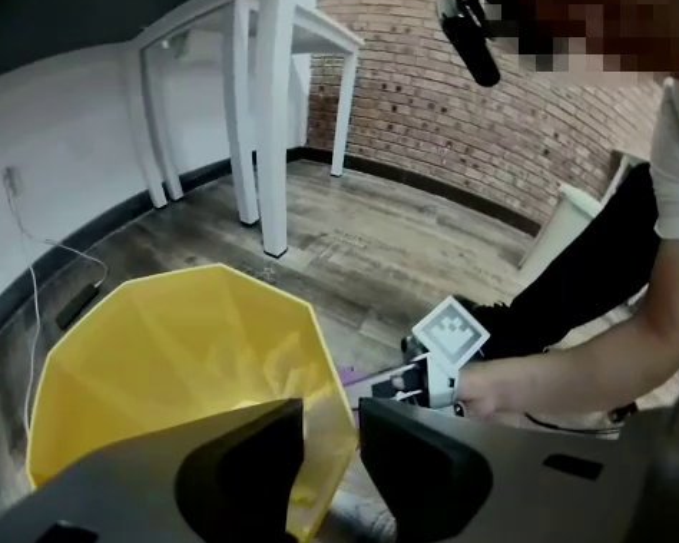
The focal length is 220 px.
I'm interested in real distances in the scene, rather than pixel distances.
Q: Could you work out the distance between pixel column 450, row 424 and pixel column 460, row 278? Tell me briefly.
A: Straight line: 0.727 m.
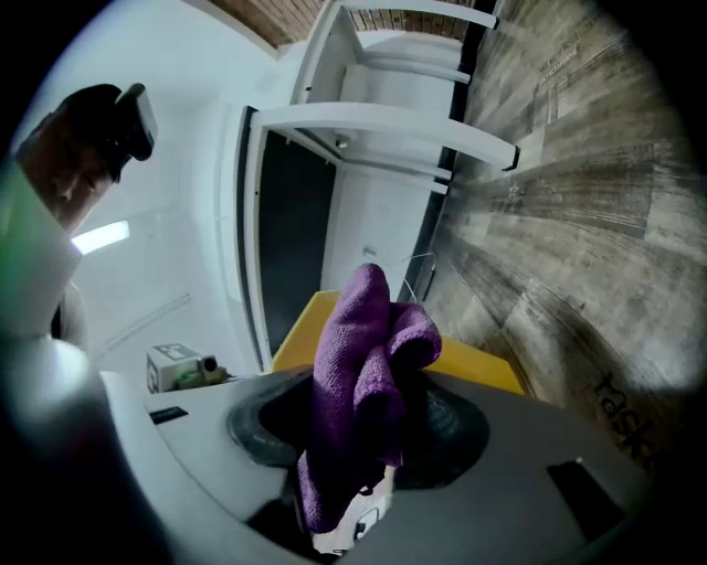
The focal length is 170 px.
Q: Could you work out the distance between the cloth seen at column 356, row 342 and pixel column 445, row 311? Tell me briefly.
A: Straight line: 0.506 m.
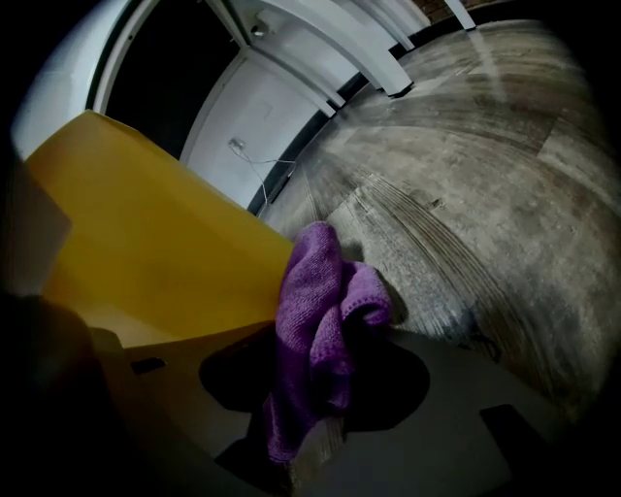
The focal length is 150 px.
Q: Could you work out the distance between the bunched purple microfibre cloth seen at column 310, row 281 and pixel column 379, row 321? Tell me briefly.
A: Straight line: 0.053 m.
